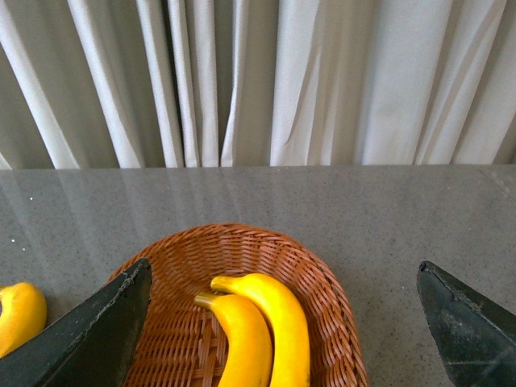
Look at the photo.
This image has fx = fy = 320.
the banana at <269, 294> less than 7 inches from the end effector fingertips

no

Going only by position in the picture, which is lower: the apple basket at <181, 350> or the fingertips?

In the picture, the apple basket at <181, 350> appears lower than the fingertips.

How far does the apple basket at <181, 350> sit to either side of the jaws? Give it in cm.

Roughly 8.2 centimetres to the left for the apple basket at <181, 350>.

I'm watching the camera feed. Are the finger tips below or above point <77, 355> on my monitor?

The finger tips appear above point <77, 355> in the shot.

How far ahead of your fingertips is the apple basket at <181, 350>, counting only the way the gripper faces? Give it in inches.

4.6 inches from the fingertips.

